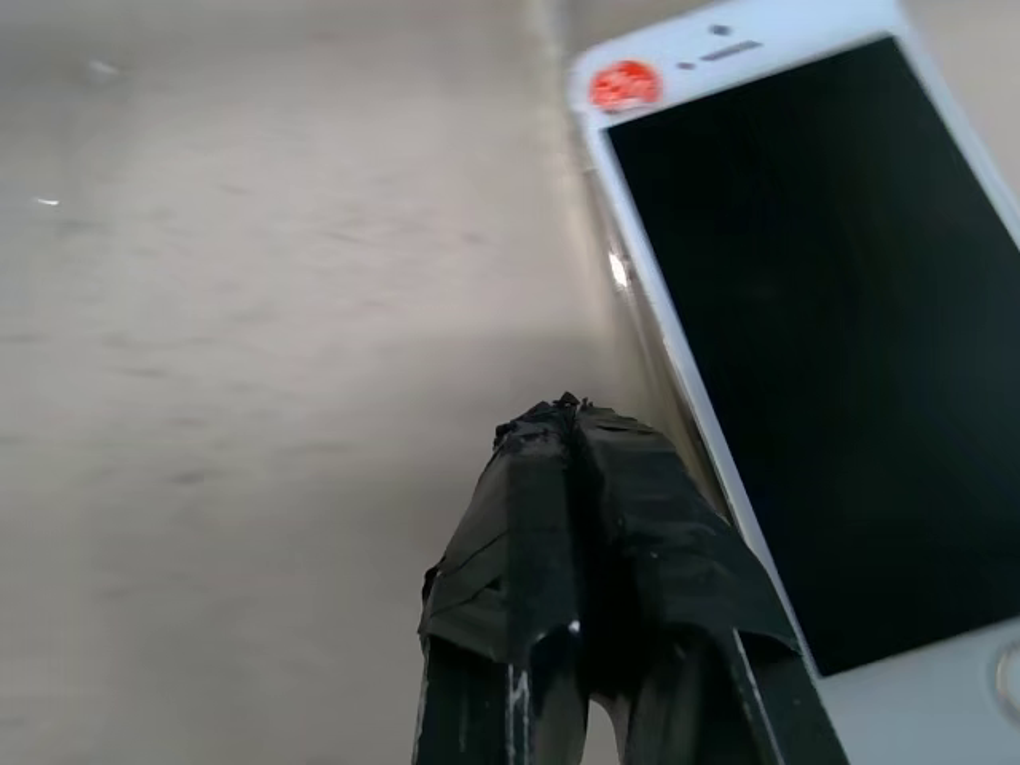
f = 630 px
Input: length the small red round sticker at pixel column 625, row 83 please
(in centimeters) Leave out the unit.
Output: 1.3
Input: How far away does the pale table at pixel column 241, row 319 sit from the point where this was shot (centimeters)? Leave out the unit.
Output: 10.8
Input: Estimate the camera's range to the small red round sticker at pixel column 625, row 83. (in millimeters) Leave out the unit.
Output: 111
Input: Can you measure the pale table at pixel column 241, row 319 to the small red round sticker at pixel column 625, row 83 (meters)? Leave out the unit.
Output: 0.079
